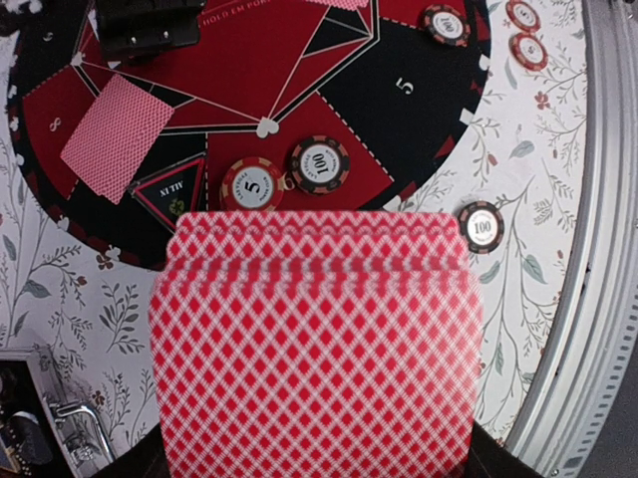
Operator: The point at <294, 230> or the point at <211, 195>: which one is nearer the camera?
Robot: The point at <294, 230>.
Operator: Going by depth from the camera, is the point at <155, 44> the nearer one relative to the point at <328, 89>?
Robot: Yes.
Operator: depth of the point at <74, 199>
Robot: 233 mm.
